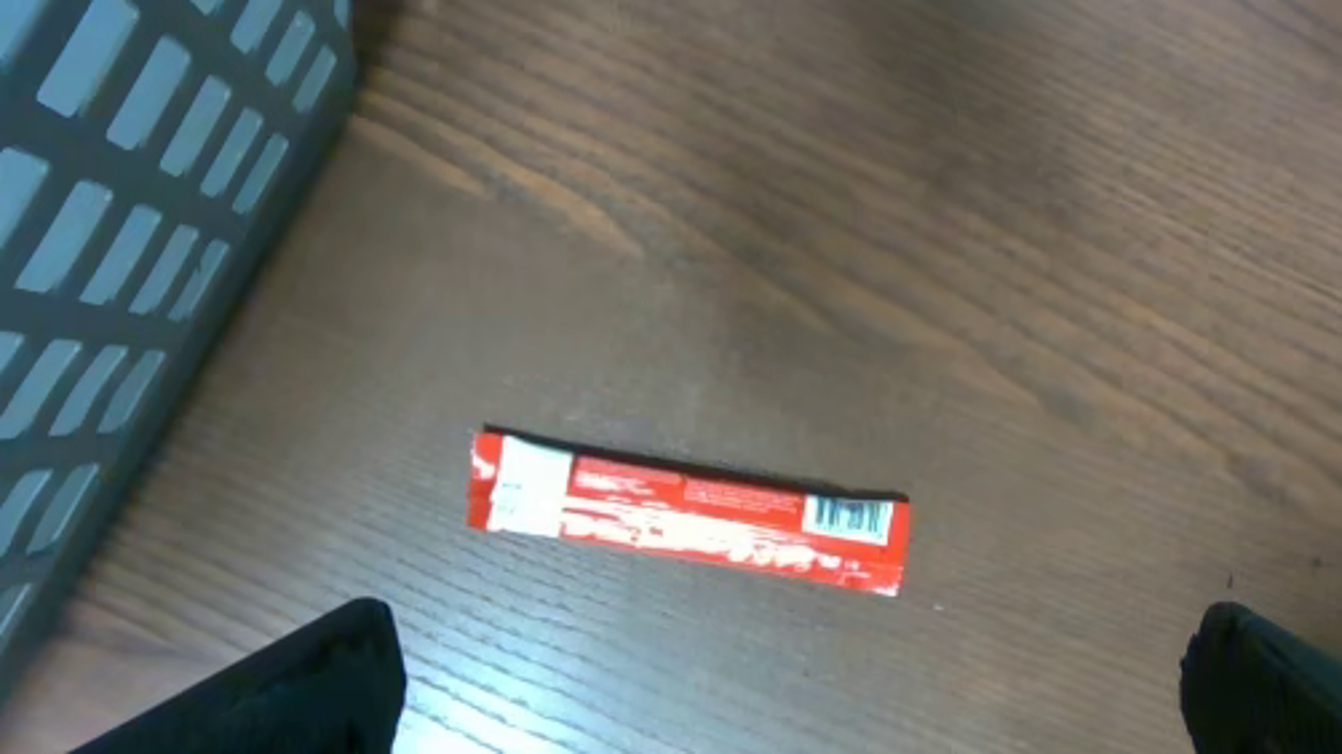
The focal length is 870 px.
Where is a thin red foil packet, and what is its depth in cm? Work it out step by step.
Position in the image: (562, 490)
Edges: (473, 476), (905, 546)
Size in pixels = sqrt((905 - 473)^2 + (546 - 476)^2) = 438 px
Actual size ≈ 15.9 cm
Depth = focal length * actual size / size in pixels = 870 * 15.9 / 438 = 31.6 cm
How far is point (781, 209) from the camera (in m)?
0.337
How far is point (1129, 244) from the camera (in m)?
0.352
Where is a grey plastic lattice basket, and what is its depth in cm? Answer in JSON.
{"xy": [143, 46], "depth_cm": 19.4}
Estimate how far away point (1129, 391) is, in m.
0.343
